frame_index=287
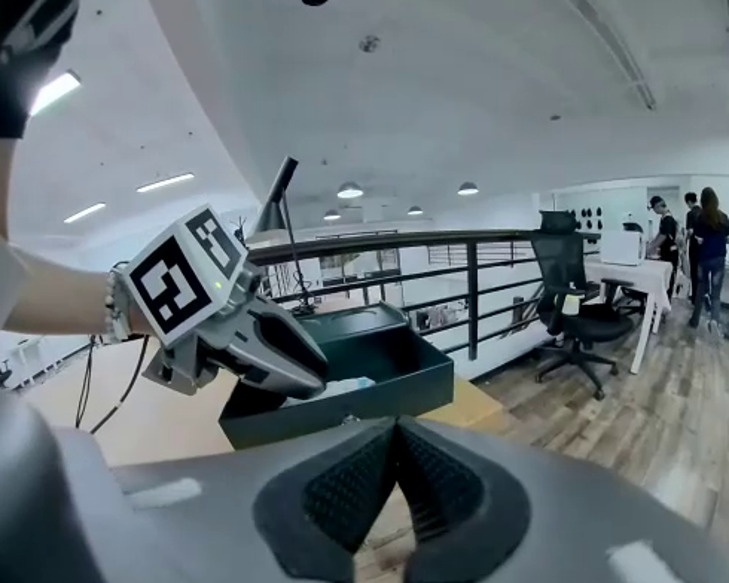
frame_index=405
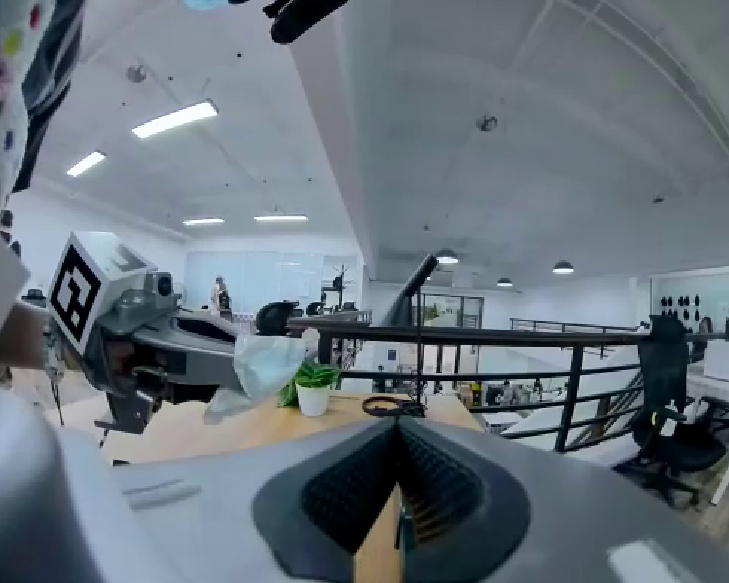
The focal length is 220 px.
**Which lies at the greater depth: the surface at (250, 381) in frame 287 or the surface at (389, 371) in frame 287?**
the surface at (389, 371) in frame 287

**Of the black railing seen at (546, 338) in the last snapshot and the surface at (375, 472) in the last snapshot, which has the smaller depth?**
the surface at (375, 472) in the last snapshot

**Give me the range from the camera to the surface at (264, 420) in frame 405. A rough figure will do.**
586 mm

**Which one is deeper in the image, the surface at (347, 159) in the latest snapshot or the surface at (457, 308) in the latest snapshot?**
the surface at (457, 308) in the latest snapshot

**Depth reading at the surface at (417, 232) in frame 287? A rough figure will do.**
1206 mm

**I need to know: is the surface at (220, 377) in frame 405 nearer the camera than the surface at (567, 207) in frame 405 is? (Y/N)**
Y

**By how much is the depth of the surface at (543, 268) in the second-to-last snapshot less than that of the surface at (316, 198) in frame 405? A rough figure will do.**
3646 mm

